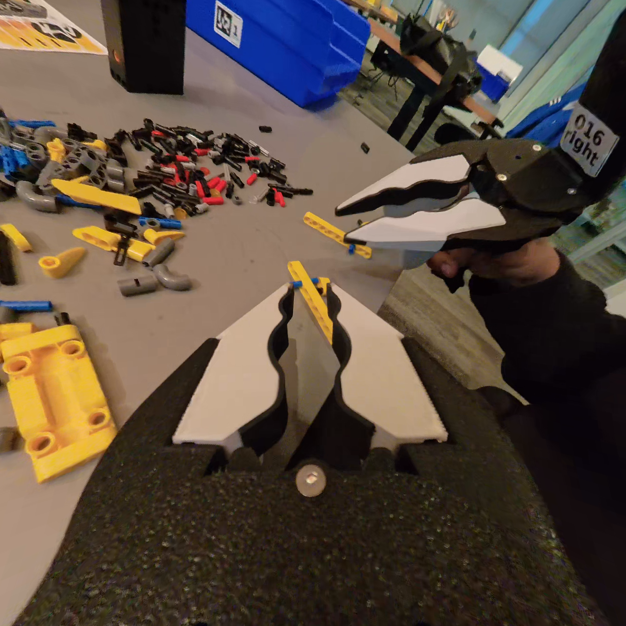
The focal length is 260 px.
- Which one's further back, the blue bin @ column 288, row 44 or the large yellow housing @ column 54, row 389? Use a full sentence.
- Measured from the camera, the farther of the blue bin @ column 288, row 44 and the large yellow housing @ column 54, row 389 is the blue bin.
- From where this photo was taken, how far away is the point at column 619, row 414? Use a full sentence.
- The distance from the camera to the point at column 619, row 414 is 0.177 m.
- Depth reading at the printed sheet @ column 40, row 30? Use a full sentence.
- The image puts the printed sheet @ column 40, row 30 at a depth of 0.229 m.
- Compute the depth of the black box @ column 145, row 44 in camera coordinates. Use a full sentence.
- Along the camera's viewing axis, the black box @ column 145, row 44 is 0.220 m out.
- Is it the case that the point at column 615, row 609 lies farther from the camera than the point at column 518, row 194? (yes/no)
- No.
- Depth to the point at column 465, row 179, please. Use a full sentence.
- The point at column 465, row 179 sits 0.188 m from the camera.
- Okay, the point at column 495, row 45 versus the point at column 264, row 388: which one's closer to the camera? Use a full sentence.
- Checking the point at column 495, row 45 against the point at column 264, row 388, the one with less depth is the point at column 264, row 388.
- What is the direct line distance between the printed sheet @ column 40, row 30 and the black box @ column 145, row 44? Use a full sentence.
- The direct distance between the printed sheet @ column 40, row 30 and the black box @ column 145, row 44 works out to 0.101 m.
